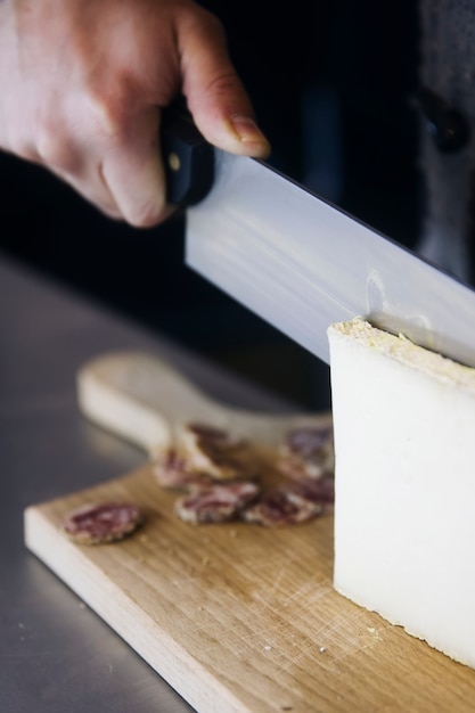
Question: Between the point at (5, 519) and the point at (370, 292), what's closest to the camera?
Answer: the point at (370, 292)

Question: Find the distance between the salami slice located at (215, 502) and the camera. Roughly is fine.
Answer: 83 centimetres

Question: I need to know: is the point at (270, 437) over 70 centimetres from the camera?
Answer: yes

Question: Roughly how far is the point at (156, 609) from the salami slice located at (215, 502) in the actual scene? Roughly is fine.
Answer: 9 centimetres

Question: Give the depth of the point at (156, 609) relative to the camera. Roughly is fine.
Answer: 75 centimetres

